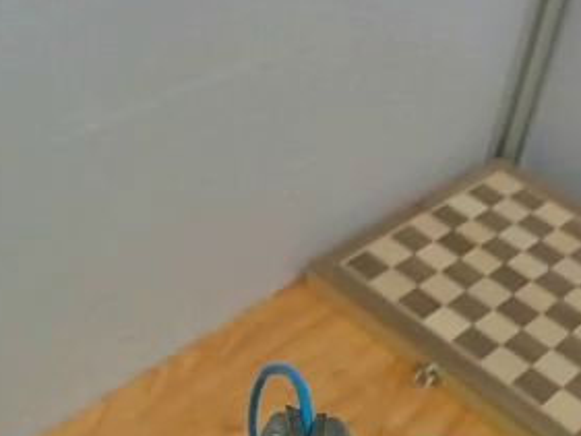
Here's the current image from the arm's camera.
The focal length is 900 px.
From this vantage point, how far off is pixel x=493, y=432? 68.6 cm.
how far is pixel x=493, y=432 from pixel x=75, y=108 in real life 39.7 cm.
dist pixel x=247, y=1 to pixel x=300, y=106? 11.6 cm.
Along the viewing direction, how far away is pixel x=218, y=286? 72.3 cm.
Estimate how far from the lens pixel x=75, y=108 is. 53.2 cm.
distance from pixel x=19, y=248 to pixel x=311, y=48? 25.5 cm.
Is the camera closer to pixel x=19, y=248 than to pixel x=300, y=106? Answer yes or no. Yes.
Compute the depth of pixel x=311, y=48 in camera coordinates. 66.4 cm.
